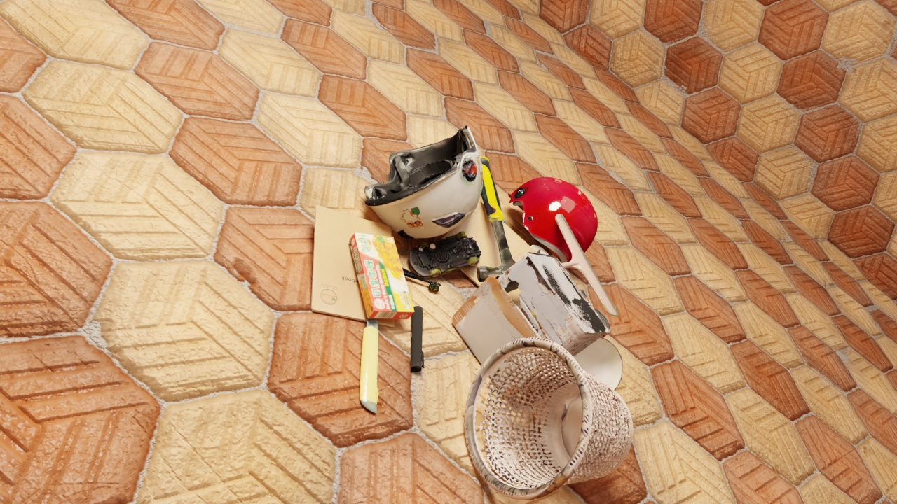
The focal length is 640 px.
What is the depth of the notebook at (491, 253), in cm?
129.3
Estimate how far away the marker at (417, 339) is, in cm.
106.5
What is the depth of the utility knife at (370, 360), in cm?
99.1
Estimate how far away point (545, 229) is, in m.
1.370
